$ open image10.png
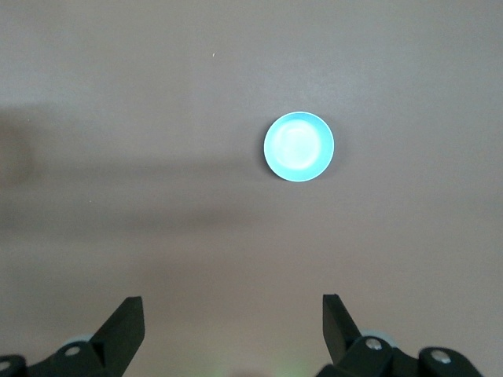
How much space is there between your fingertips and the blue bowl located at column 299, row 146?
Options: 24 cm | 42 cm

42 cm

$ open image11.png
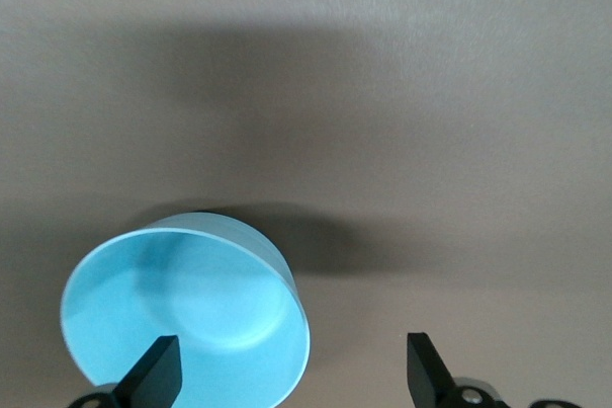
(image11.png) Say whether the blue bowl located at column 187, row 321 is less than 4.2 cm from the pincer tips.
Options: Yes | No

No

